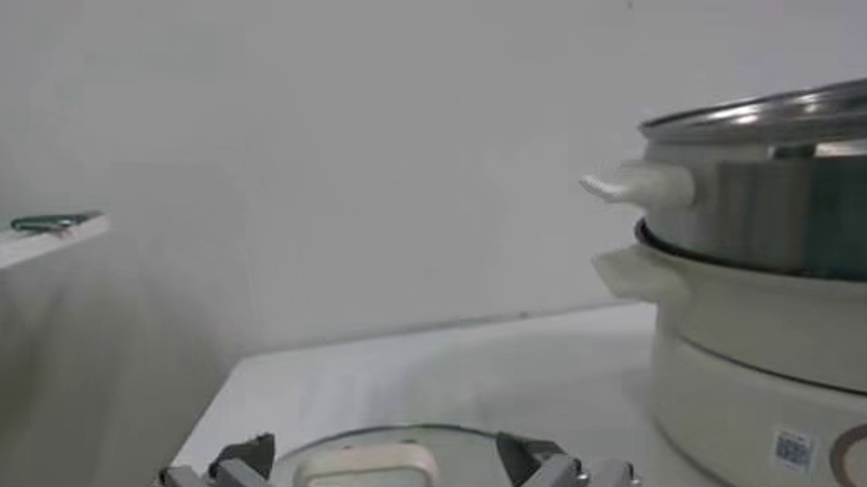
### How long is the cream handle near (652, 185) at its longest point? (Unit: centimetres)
It's 6.9 centimetres long.

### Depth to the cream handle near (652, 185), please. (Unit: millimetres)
Maybe 320 millimetres.

